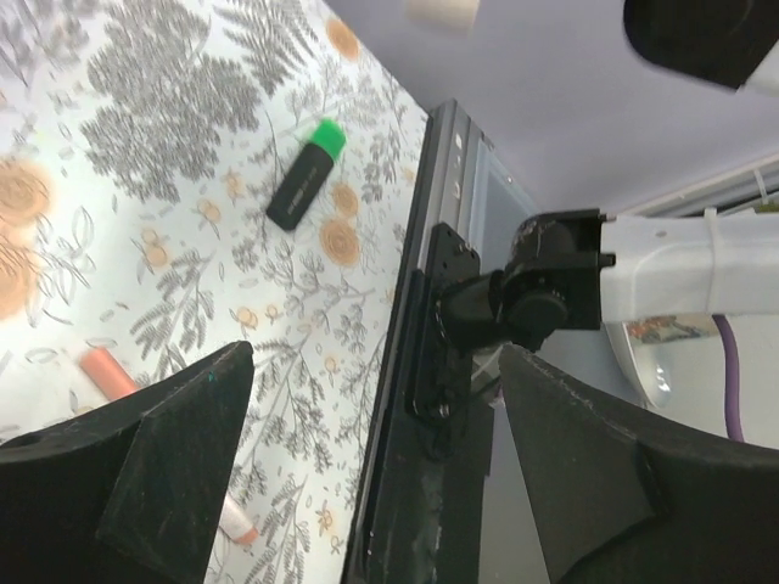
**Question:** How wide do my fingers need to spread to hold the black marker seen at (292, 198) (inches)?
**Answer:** Around 1.0 in across.

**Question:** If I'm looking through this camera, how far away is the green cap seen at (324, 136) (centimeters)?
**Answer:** I'd estimate 36.1 cm.

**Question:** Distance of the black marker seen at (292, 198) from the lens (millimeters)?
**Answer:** I'd estimate 324 mm.

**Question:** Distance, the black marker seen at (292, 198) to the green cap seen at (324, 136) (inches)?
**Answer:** Close to 2.7 in.

